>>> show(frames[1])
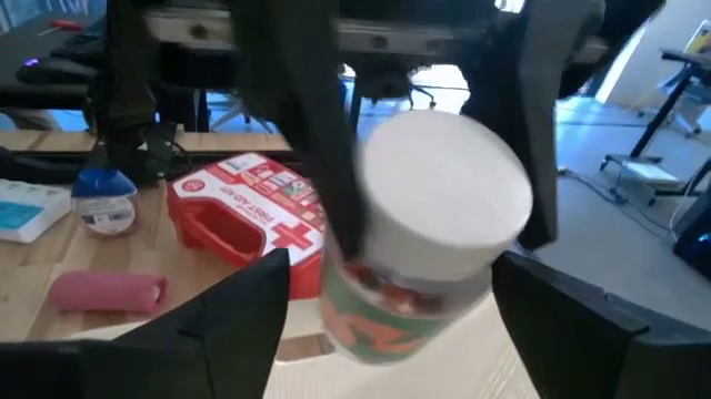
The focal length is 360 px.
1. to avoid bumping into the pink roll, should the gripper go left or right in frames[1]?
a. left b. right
b
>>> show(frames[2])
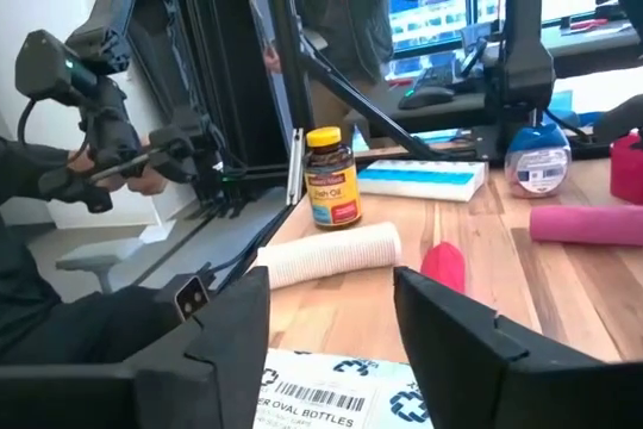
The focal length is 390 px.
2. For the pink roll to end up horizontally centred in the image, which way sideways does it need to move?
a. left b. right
a
